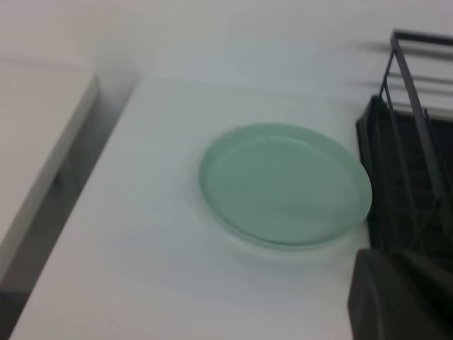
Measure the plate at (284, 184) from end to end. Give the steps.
Actual size ≈ 19.1 cm
Edges: (200, 170), (371, 199)
Size in pixels = √((371 - 200)² + (199 - 170)²) = 173 px
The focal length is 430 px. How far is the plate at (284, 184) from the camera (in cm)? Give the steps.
Distance from the camera = focal length · actual size / size in pixels = 430 · 19.1 / 173 = 47.5 cm
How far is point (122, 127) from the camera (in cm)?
55.2
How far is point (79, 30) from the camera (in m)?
0.587
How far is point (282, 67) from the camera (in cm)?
58.7
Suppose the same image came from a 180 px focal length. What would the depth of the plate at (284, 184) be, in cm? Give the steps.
Distance from the camera = focal length · actual size / size in pixels = 180 · 19.1 / 173 = 19.9 cm
